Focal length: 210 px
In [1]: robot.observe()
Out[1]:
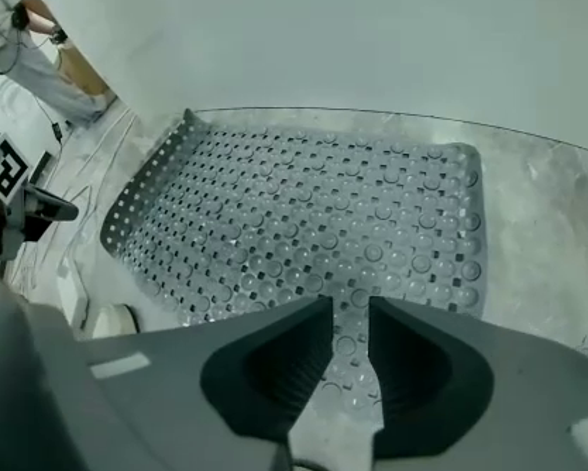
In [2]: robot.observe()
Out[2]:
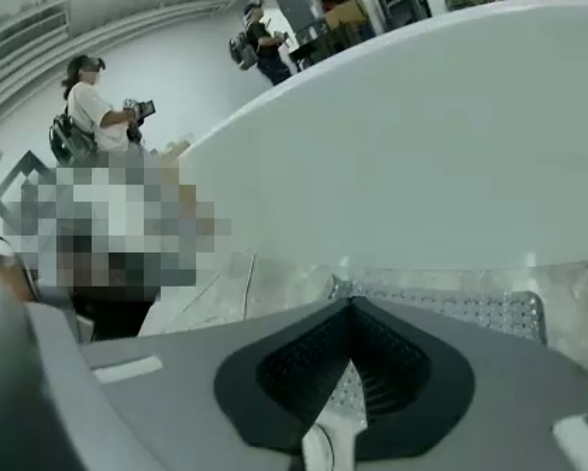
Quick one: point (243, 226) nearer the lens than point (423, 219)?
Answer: No.
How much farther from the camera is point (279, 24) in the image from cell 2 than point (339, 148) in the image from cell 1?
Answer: 3087 mm.
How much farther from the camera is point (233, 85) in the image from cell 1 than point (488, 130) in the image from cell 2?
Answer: 199 mm.
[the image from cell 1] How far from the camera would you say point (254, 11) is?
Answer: 214 mm.
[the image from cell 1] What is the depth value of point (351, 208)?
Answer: 259 mm.
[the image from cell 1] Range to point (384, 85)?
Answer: 249 mm.
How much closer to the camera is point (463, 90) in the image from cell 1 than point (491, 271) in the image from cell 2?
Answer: 207 mm.
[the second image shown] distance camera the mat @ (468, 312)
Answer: 390 mm.
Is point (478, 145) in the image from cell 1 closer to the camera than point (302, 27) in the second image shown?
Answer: Yes.
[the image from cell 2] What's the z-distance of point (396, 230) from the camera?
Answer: 448 mm.
